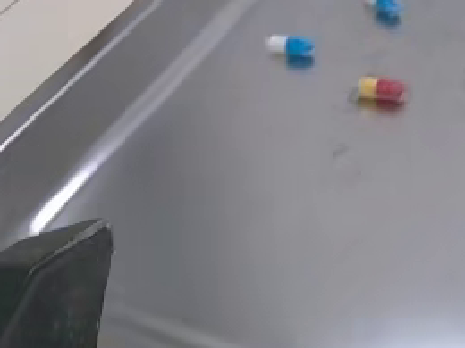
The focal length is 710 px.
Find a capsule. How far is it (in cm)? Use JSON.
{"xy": [378, 90], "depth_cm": 27.2}
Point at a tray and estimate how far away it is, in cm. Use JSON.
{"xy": [374, 286], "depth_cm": 21.0}
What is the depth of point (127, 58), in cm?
28.3
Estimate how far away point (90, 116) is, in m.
0.268
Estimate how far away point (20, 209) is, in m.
0.239
